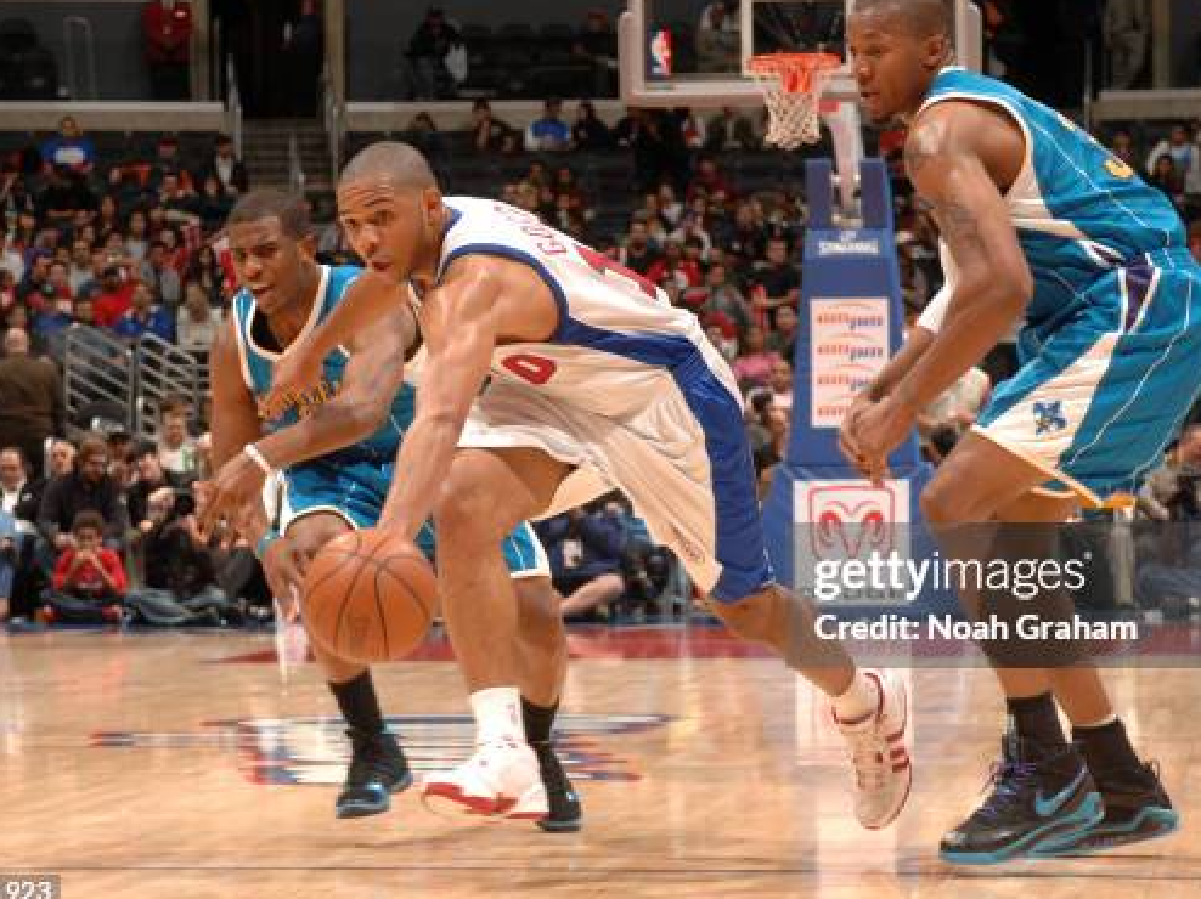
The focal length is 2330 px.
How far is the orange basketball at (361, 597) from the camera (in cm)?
459.8
